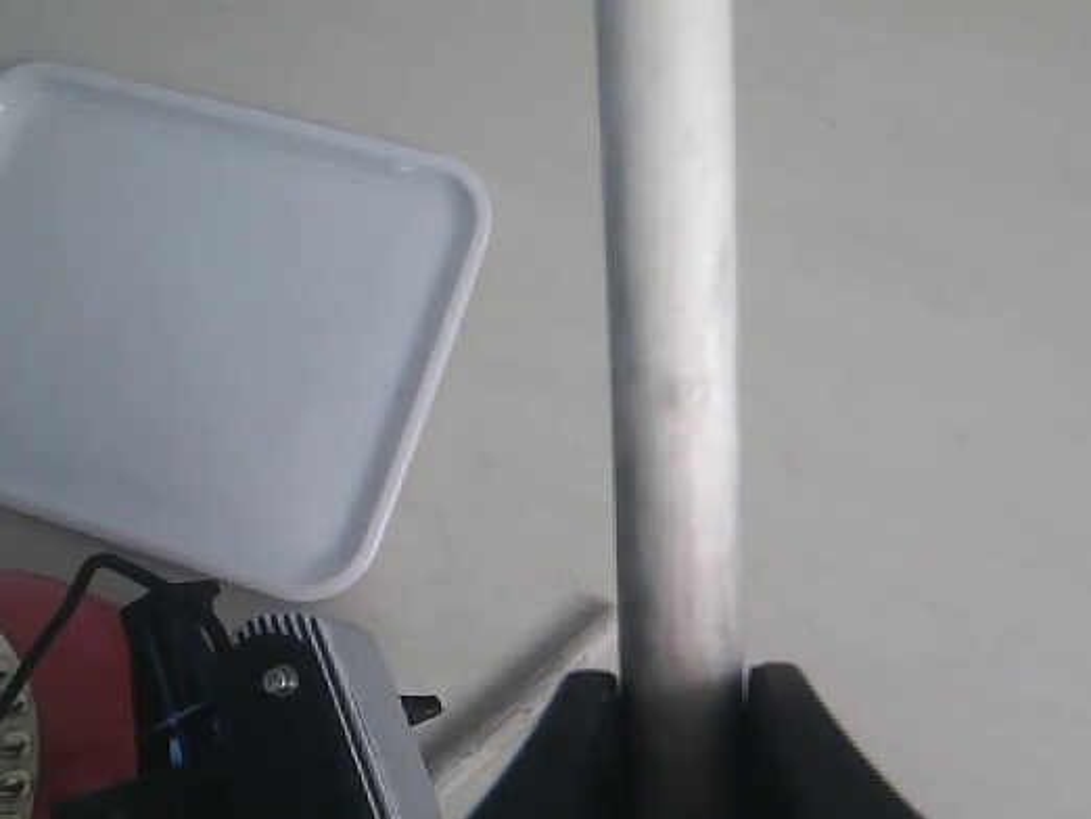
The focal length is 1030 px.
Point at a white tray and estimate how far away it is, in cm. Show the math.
Pixel: (235, 283)
Edge pixels: (145, 550), (254, 112)
Size in the image = sqrt((254 - 145)^2 + (550 - 112)^2) = 451 px
Real size: about 20.0 cm
Depth = focal length * real size / size in the image = 1030 * 20.0 / 451 = 45.7 cm
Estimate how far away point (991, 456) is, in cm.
39.6
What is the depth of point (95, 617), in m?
0.41
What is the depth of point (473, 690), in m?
0.41
